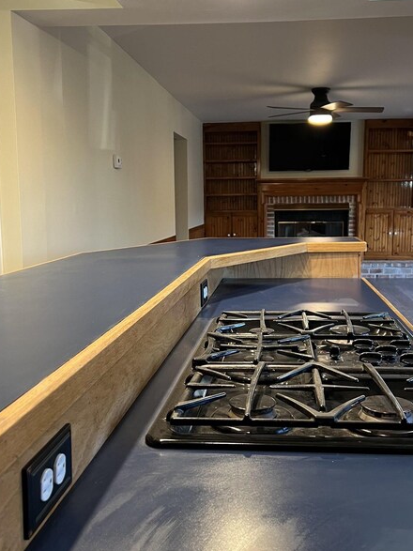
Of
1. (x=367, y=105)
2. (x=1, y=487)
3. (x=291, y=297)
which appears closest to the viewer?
(x=1, y=487)

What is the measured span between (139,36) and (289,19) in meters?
1.60

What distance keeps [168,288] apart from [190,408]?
428 millimetres

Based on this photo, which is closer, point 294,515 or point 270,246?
point 294,515

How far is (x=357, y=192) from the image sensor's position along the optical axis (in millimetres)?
8547

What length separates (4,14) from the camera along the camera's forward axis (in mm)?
2679

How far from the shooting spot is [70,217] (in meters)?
3.33

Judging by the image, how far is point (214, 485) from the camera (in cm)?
74

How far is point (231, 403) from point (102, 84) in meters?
3.44

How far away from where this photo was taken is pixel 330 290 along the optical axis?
229 centimetres

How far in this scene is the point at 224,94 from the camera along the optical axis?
6371mm

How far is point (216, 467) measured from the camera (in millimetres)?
789

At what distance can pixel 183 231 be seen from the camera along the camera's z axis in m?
7.13

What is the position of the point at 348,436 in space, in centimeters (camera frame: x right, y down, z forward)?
(23, 26, 84)

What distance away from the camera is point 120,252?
2438 mm

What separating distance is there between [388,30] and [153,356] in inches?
143

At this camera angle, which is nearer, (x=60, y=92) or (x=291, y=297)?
(x=291, y=297)

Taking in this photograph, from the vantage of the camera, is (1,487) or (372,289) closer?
(1,487)

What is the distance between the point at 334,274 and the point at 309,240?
0.24 m

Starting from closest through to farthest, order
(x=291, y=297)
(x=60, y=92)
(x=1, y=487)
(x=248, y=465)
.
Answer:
(x=1, y=487) → (x=248, y=465) → (x=291, y=297) → (x=60, y=92)

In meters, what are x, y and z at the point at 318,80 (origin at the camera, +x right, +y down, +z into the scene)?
(1.21, -2.10, 5.60)

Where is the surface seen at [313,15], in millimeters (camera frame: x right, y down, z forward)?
(561, -1368, 2742)

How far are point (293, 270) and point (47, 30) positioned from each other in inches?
75.7
